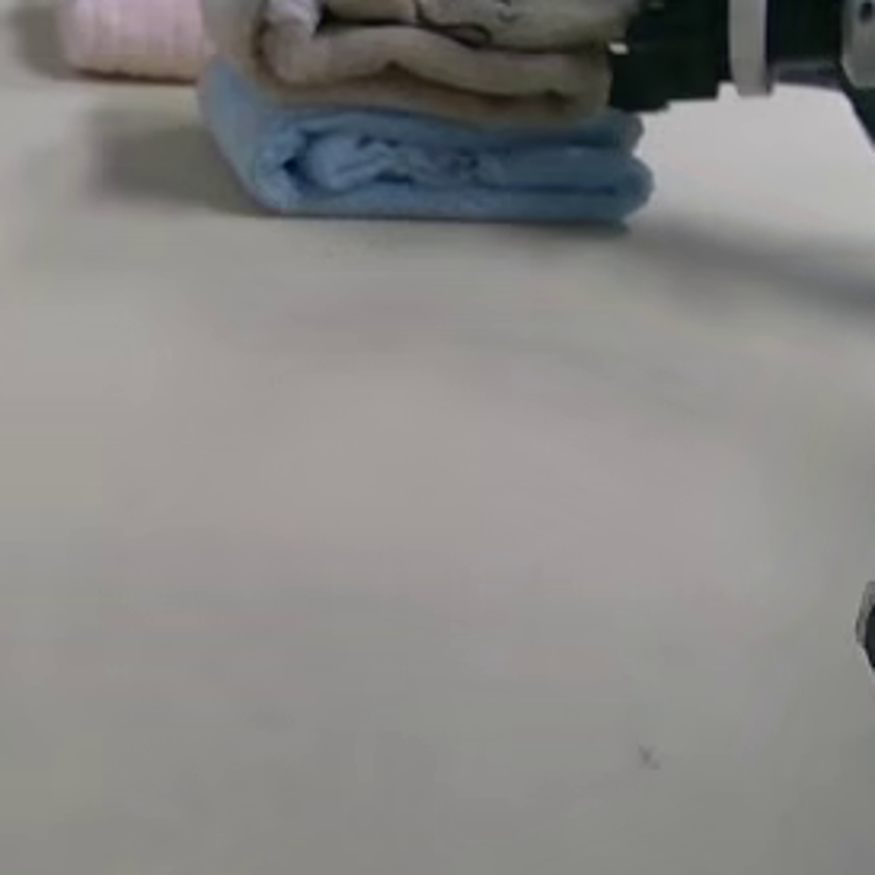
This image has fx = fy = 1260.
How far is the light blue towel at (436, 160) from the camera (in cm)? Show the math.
Physical span ~ 16.3 cm
Edges: (212, 132), (649, 188)
Apparent span = sqrt((649 - 212)**2 + (188 - 132)**2) = 441 px
Depth = focal length * physical span / apparent span = 1260 * 16.3 / 441 = 46.6 cm
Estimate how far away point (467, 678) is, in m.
0.23
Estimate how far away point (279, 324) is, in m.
0.36
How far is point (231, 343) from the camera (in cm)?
35.0
